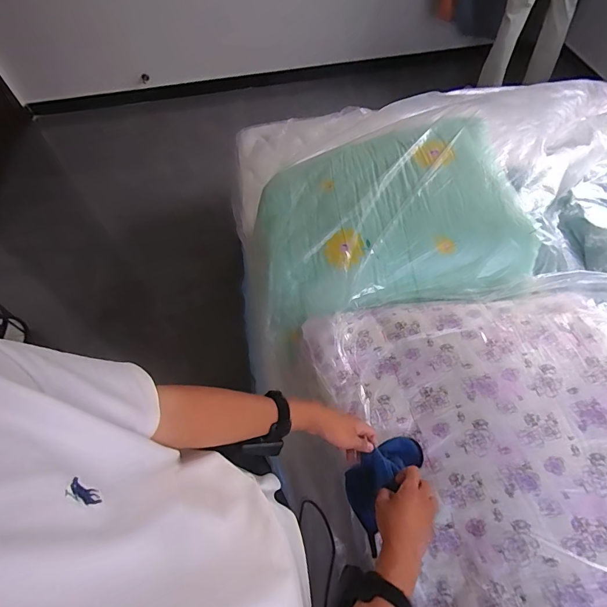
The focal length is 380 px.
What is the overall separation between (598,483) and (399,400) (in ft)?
1.084

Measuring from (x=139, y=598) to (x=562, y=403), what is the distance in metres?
0.702

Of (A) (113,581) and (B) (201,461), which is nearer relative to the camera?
(A) (113,581)

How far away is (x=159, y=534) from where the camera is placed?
11.59 inches

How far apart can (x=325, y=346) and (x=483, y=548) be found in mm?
454

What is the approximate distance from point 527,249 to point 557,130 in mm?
469

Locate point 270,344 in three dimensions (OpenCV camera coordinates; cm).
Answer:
(-9.0, 11.1, 102.4)

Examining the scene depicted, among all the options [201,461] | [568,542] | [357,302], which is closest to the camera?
[201,461]

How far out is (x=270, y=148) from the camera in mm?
1801

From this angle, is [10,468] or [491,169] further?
[491,169]

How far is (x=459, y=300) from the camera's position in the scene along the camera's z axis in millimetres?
875

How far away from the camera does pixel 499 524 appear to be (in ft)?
1.994

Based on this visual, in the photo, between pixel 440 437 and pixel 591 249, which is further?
pixel 591 249

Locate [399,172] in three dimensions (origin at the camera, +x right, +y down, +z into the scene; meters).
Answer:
(0.250, -0.340, 0.982)

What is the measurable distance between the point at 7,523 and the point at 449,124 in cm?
117.7

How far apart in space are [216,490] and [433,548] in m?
0.430

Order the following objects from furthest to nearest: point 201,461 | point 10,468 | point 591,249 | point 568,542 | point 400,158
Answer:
1. point 591,249
2. point 400,158
3. point 568,542
4. point 201,461
5. point 10,468

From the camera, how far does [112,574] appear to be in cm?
23.0

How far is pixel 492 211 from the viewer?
886 mm

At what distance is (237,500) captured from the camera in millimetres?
453

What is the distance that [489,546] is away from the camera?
0.604m

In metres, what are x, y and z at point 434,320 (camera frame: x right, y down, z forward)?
(0.285, 0.036, 0.823)

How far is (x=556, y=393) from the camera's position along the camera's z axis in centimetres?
67.4
